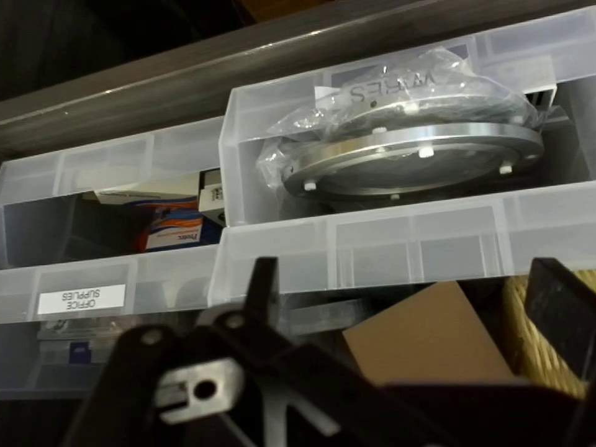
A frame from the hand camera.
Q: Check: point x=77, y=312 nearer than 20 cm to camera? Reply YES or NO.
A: NO
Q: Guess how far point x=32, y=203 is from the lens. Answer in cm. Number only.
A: 50.1
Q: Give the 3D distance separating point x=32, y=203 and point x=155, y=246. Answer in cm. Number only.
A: 13.4
